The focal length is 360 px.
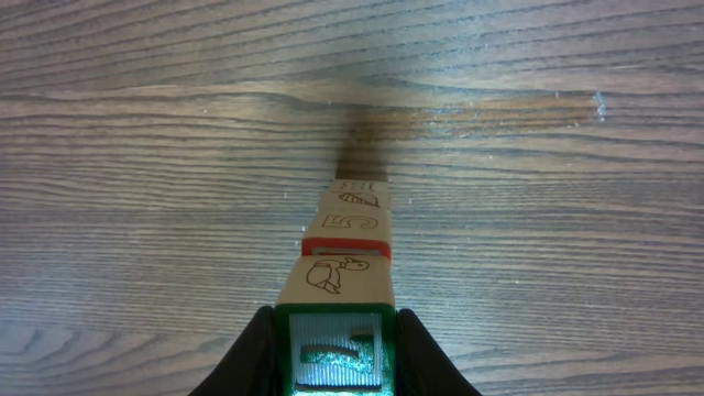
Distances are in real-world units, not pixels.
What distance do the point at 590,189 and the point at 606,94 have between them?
1.94 inches

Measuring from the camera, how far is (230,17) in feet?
0.610

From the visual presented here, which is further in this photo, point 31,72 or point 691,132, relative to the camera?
point 31,72

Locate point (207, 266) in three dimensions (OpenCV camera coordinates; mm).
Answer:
(-90, 45, 227)

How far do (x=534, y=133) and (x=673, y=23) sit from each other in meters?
0.076

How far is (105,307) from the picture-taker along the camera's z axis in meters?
0.244

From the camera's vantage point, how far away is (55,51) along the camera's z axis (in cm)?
20.1

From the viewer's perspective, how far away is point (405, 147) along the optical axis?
0.194m

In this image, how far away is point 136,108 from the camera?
8.03 inches

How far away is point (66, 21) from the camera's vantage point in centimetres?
19.6

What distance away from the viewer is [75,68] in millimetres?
202

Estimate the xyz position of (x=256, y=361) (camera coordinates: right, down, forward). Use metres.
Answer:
(-0.017, 0.030, 0.065)

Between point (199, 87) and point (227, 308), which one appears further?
point (227, 308)

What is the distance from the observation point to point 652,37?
6.61 inches

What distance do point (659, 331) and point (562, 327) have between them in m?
0.053

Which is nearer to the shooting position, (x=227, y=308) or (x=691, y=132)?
(x=691, y=132)

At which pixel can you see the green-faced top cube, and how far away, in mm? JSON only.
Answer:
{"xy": [336, 354], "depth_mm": 86}

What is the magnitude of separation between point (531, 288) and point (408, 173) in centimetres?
10.0
